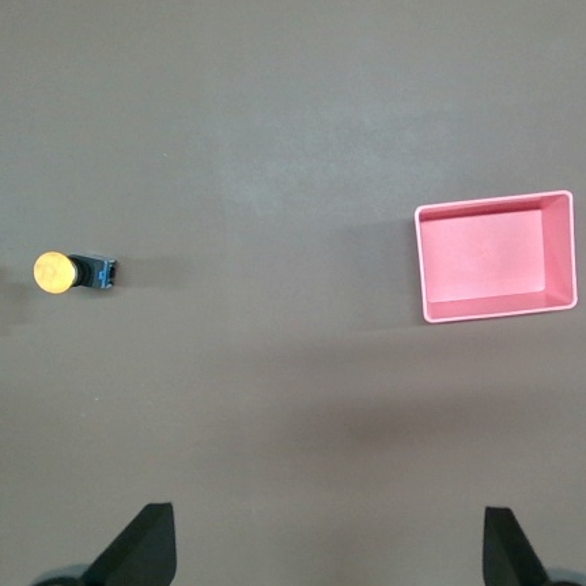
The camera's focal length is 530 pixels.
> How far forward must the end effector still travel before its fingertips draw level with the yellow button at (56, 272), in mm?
About 341 millimetres.
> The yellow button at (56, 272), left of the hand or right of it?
I'd say left.
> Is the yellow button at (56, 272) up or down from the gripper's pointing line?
Shift up.
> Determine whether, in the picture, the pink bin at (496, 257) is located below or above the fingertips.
The pink bin at (496, 257) appears above the fingertips in the picture.
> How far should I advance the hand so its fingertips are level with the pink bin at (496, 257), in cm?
Around 40.1 centimetres forward.
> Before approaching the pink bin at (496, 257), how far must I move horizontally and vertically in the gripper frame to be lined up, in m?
Move 0.149 metres to the right and 0.088 metres up.
